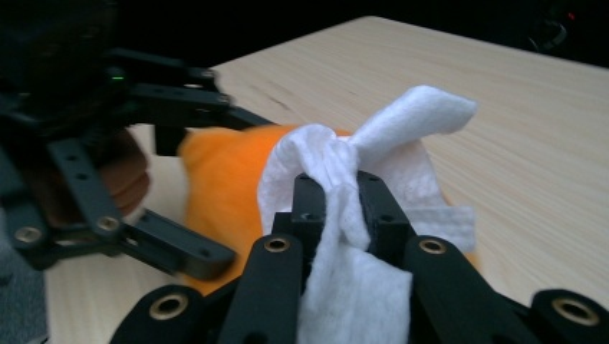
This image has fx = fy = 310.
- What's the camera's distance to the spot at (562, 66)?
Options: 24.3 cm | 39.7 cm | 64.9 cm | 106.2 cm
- 39.7 cm
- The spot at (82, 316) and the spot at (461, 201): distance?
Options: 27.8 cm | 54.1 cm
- 27.8 cm
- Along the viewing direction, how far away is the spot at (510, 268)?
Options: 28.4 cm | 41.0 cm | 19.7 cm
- 19.7 cm
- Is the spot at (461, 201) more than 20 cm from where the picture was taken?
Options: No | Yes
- Yes
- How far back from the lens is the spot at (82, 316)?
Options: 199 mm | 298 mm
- 199 mm
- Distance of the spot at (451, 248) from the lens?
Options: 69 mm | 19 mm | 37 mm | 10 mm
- 69 mm
